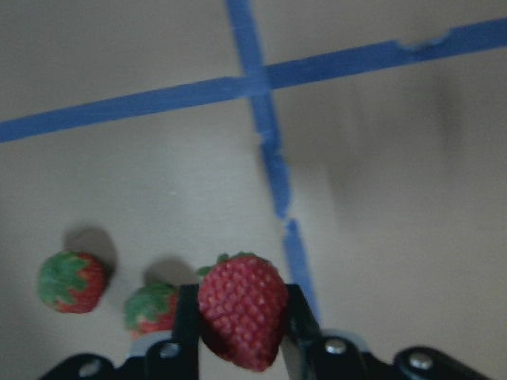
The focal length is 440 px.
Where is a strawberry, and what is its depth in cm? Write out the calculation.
Location: (244, 295)
Edges: (200, 311), (285, 311)
Size in pixels = 285 − 200 = 85 px
Actual size ≈ 2.5 cm
Depth = focal length × actual size / size in pixels = 440 × 2.5 / 85 = 12.9 cm
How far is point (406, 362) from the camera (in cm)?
10.4
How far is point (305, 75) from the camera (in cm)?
17.3
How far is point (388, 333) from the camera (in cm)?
20.6
